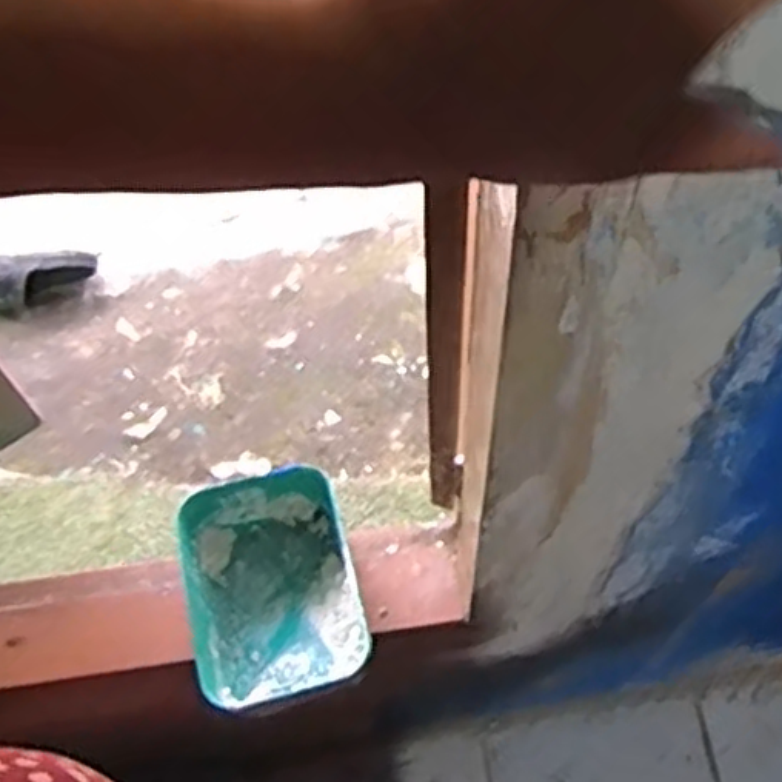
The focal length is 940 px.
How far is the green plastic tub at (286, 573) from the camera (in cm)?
84.2
